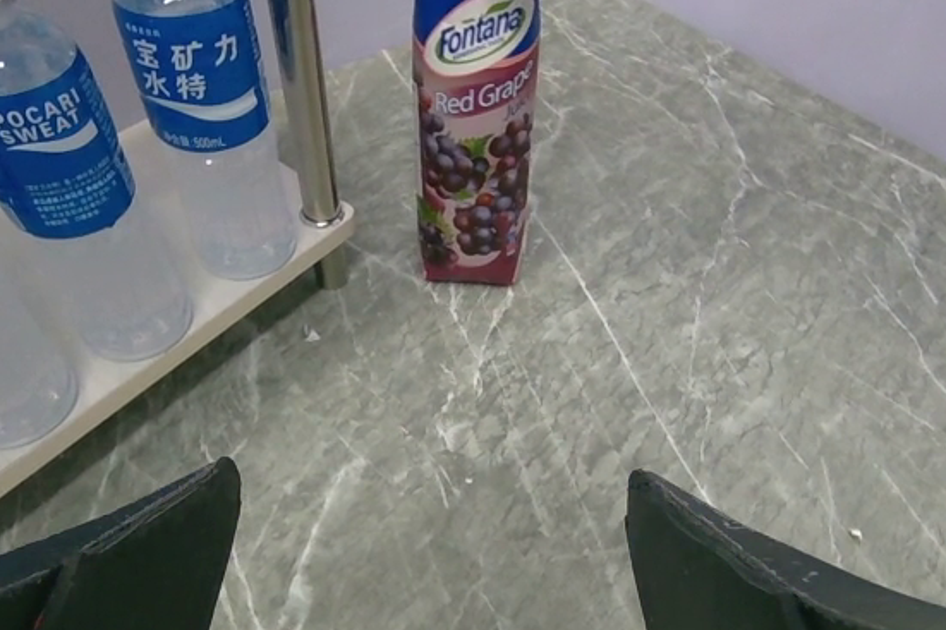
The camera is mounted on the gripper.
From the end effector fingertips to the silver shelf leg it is 308mm.
